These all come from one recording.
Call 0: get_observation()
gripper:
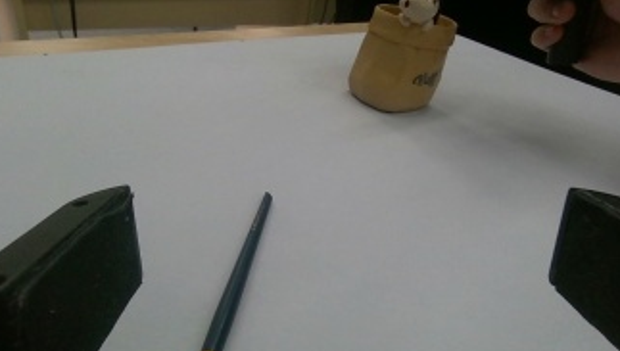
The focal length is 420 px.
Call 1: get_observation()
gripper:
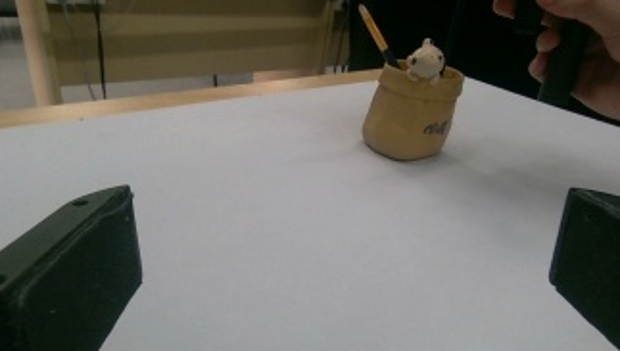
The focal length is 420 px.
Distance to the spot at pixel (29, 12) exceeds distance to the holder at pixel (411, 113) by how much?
41.1 inches
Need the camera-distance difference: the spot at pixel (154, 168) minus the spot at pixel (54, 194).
2.0 inches
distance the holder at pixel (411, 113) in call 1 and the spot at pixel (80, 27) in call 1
55.0 inches
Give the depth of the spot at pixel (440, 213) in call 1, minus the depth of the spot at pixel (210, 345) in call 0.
6.7 inches
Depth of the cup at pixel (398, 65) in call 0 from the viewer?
13.9 inches
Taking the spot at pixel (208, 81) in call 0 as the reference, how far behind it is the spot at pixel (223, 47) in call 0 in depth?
3.4 inches
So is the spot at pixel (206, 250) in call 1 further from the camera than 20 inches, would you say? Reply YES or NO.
NO
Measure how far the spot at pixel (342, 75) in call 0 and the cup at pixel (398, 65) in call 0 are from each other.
3.8 inches
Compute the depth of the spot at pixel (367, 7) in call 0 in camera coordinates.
60.7 inches
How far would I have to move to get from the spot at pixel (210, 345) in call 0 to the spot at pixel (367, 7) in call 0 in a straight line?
61.7 inches
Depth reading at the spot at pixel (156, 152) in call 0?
10.1 inches
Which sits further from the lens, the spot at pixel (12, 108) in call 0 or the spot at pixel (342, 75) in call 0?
The spot at pixel (342, 75) in call 0
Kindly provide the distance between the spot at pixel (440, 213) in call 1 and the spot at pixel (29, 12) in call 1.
64.2 inches
